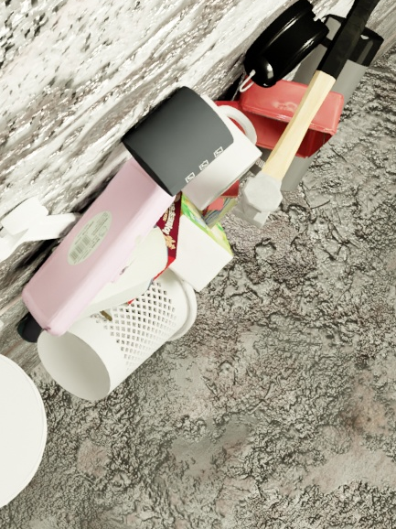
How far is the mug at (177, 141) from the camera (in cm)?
79.5
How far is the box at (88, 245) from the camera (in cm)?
89.6
